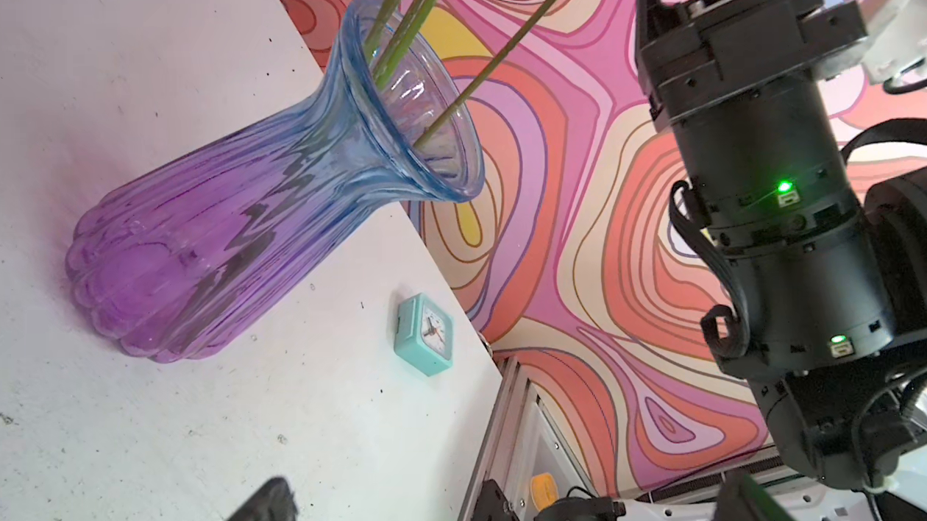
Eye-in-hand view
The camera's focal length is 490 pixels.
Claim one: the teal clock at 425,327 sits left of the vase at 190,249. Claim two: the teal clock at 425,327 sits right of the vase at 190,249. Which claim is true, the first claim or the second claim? The second claim.
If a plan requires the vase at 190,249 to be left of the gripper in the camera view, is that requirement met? Yes.
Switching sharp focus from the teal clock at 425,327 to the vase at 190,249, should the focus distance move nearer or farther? Nearer.
